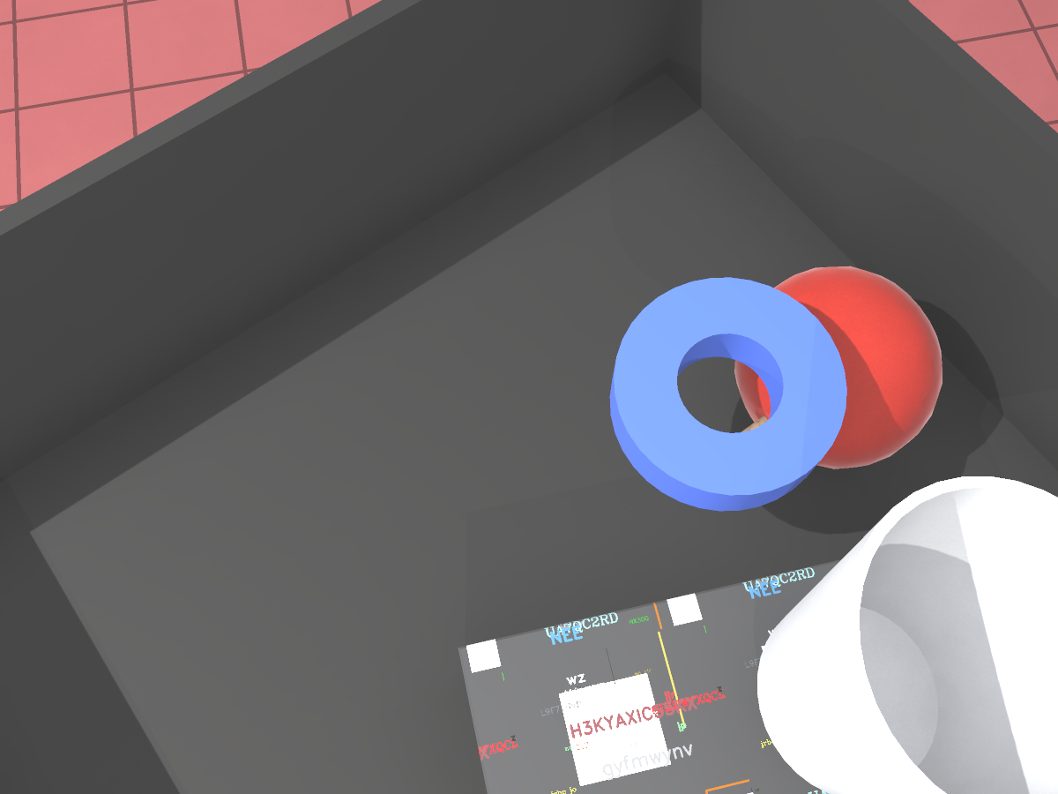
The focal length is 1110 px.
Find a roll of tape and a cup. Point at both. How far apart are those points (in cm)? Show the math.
Roll of tape: pixel (753, 340), depth ~ 34.0 cm
Cup: pixel (927, 651), depth ~ 34.1 cm
Difference across the image ~ 10.9 cm
Depth difference = 34.1 - 34.0 = 0.1 cm
Straight-line distance = sqrt(difference across the image**2 + depth difference**2) = sqrt(10.9**2 + 0.1**2) = 10.9 cm
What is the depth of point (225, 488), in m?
0.411
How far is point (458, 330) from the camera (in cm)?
43.6
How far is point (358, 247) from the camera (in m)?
0.441
